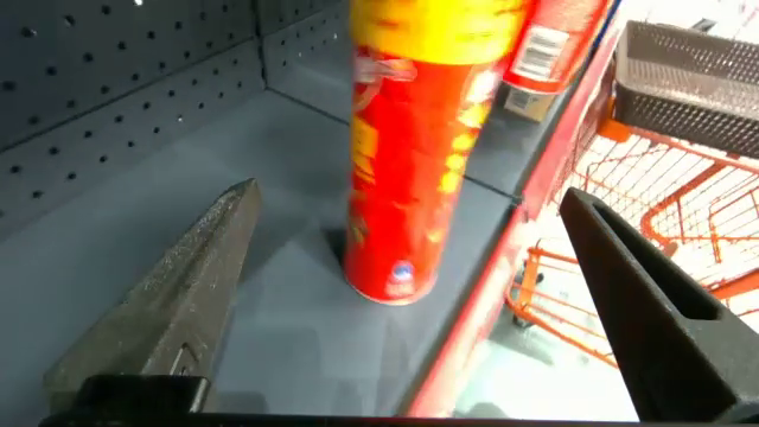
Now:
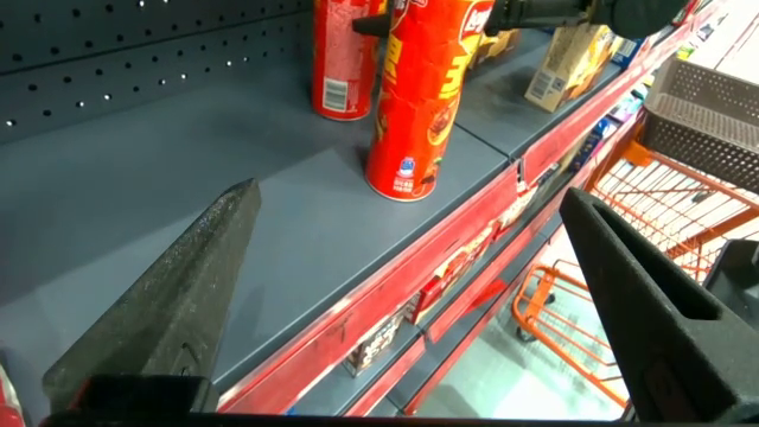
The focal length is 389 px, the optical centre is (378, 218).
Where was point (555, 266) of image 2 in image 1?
[538, 245]
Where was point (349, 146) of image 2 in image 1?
[314, 228]
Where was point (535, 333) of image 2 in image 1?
[532, 319]
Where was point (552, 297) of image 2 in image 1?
[540, 276]
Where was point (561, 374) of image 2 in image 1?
[562, 352]
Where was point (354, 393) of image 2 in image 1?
out of view
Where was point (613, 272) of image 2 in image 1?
on the gripper
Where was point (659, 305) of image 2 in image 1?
on the gripper
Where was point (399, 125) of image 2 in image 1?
[384, 228]
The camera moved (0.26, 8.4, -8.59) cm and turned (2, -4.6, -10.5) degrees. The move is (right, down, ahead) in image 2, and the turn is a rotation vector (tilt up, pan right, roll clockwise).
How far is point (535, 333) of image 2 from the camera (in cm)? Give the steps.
Match in image 1: (532, 319)
Lens distortion: small
Without the rotation = (532, 319) rotated by (-2, 4.6, 10.5) degrees = (548, 368)
Shift in y = 368 − 333 = 35 px
Pixels from centre = 368 − 218 = 150 px
Depth = (focal length × move down − pixels from centre × move ahead) / shift = (389 × 8.4 − 150 × (-8.59)) / 35 = (3267.6 − (-1288.5)) / 35 = 4556.1 / 35 = 130.2 cm
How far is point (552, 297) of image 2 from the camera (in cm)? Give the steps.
Match in image 1: (540, 276)
Lens distortion: small
Without the rotation = (540, 276) rotated by (-2, 4.6, 10.5) degrees = (564, 325)
Shift in y = 325 − 297 = 28 px
Pixels from centre = 325 − 218 = 107 px
Depth = (focal length × move down − pixels from centre × move ahead) / shift = (389 × 8.4 − 107 × (-8.59)) / 28 = (3267.6 − (-919.13)) / 28 = 4186.73 / 28 = 149.5 cm
